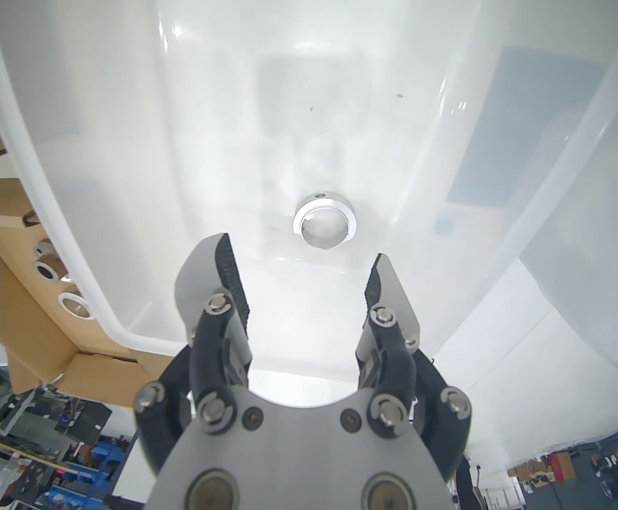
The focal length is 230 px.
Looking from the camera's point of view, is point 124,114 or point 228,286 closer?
point 228,286

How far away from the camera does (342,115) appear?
14.4 centimetres

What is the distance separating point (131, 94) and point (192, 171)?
2.36 inches

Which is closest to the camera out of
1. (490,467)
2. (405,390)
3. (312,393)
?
(405,390)

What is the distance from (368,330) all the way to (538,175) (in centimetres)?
18.1

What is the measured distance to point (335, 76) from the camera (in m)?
0.132

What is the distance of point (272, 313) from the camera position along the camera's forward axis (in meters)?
0.265

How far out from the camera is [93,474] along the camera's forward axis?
3500 mm

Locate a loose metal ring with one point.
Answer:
(323, 225)

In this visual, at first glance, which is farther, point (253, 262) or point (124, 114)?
point (253, 262)

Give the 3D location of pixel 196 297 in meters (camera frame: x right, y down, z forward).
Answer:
(-0.042, 0.016, 0.093)

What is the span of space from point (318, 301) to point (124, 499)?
79.2 cm

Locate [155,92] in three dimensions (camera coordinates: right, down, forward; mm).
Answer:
(-96, -108, 144)

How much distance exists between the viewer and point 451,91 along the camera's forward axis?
0.130 metres

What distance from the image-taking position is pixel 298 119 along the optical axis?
0.483ft

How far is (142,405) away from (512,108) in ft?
0.764

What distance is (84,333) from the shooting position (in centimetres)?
33.2

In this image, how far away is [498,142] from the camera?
0.472 feet
